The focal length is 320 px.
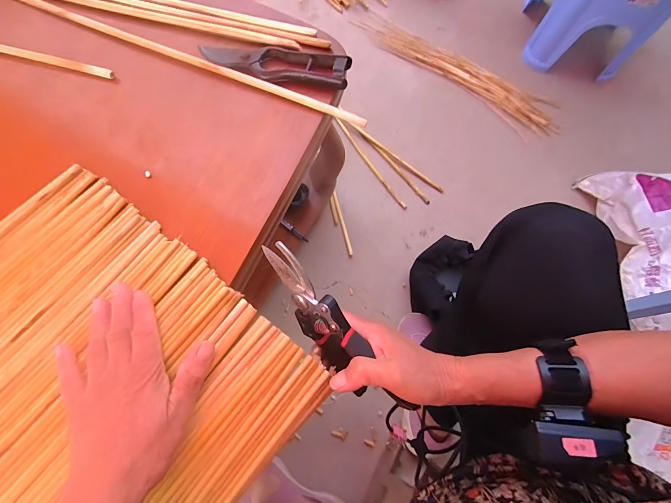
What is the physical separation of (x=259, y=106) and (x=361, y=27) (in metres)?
0.80

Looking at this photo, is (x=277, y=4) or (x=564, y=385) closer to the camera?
(x=564, y=385)

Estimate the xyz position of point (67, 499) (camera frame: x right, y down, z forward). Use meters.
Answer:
(-0.183, 0.168, 0.220)

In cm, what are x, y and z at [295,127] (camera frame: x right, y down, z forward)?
(-4.8, -15.0, 39.0)

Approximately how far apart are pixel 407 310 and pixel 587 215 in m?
0.43

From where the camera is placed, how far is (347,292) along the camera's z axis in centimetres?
71.5

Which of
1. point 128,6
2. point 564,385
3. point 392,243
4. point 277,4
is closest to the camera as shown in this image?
point 564,385

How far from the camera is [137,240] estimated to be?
0.34 meters

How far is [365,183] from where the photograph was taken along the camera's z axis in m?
0.80

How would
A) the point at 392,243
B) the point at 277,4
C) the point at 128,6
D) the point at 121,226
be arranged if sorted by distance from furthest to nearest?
the point at 277,4 → the point at 392,243 → the point at 128,6 → the point at 121,226

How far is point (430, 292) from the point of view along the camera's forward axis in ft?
2.09

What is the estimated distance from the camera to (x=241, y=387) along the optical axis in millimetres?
295

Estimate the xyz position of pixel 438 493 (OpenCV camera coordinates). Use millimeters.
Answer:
(110, 259, 345)

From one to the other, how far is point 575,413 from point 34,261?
1.747ft

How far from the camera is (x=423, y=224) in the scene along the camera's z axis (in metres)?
0.80

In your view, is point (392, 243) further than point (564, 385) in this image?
Yes

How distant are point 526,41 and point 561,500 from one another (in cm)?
117.3

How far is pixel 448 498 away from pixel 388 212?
574mm

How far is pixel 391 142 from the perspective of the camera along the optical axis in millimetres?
847

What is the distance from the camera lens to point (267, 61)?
15.94 inches

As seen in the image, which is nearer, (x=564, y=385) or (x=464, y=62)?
(x=564, y=385)

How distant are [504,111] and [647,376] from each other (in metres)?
0.86

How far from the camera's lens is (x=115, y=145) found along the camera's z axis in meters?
0.39
